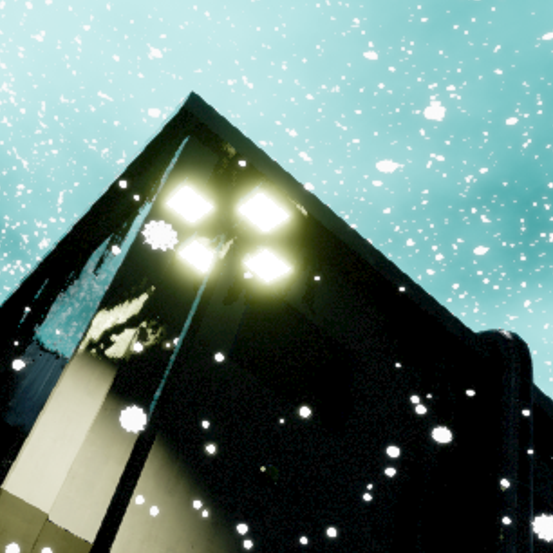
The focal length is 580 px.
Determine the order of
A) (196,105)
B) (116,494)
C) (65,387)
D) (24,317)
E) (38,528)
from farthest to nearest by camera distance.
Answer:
(24,317)
(196,105)
(65,387)
(38,528)
(116,494)

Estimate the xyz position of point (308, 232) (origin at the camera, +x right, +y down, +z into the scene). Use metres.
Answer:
(0.80, -1.23, 17.02)

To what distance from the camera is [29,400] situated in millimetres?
13575

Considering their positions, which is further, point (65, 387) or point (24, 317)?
point (24, 317)

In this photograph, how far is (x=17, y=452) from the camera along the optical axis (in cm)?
943

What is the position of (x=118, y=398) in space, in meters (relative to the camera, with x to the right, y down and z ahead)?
(-3.26, 2.53, 11.52)

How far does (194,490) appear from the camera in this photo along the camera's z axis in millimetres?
11949

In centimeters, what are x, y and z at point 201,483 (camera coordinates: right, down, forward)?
(-160, 444, 1213)

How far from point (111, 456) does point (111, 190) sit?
30.3ft

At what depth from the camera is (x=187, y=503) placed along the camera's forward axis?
11.7 metres

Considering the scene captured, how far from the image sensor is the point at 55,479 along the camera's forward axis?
9.53m

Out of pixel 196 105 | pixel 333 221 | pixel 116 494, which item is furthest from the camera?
pixel 333 221

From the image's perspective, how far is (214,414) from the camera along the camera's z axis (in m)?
13.0

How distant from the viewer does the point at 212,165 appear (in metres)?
15.4

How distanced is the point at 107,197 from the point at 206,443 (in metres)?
8.92

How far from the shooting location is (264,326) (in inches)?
598

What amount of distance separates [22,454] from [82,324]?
316 cm

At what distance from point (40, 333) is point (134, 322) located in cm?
833

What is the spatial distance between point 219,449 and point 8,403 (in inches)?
277

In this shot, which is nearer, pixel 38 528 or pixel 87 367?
pixel 38 528

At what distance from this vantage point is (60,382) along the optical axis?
10.3m

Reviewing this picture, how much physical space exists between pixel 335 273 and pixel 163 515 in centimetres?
914
